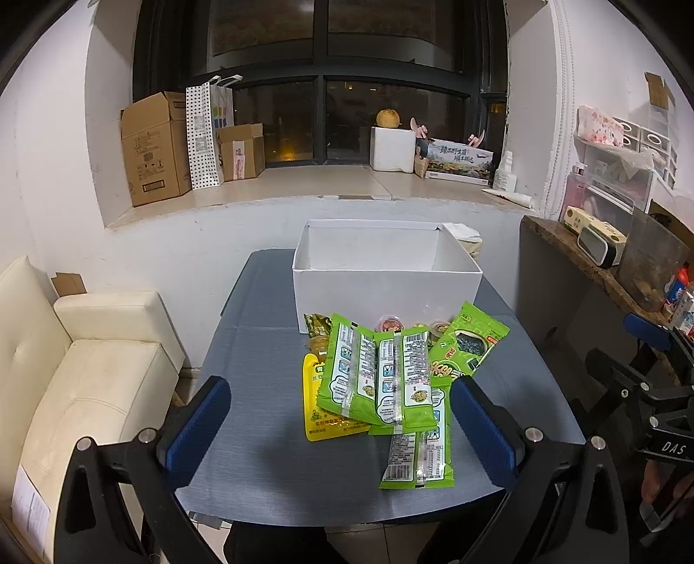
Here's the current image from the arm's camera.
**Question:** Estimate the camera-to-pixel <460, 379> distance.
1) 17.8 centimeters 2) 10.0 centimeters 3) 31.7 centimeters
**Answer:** 2

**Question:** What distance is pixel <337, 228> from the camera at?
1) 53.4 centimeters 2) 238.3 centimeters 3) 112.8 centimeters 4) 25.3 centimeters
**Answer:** 1

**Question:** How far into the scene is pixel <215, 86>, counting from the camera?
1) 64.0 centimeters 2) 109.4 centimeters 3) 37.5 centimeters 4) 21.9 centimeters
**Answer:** 1

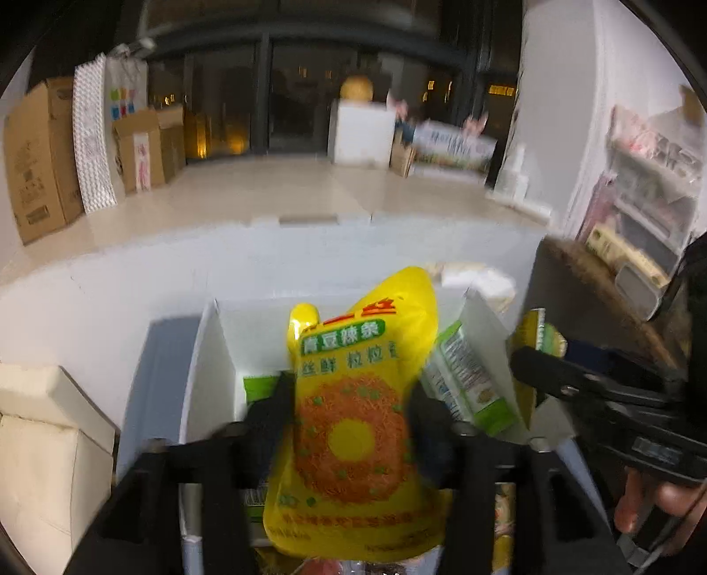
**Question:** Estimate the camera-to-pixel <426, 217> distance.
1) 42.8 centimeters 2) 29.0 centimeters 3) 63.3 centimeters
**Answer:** 1

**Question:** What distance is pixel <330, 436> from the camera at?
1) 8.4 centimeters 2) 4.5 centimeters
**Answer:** 1

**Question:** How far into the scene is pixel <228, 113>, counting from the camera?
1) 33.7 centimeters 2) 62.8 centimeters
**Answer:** 2

